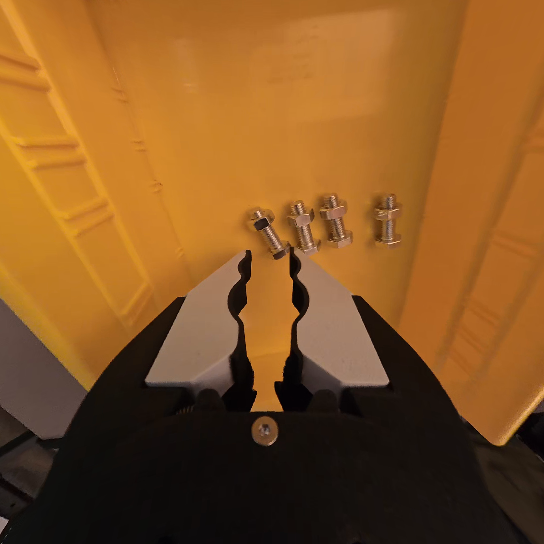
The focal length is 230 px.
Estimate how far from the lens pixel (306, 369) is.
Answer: 70 mm.
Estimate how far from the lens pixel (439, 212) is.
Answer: 157 mm.
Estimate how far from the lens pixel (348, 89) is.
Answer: 131 mm.
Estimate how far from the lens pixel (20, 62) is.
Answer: 72 mm.
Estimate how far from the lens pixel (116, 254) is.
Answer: 104 mm.
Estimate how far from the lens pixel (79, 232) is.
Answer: 86 mm.
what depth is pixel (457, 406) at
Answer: 177 mm.
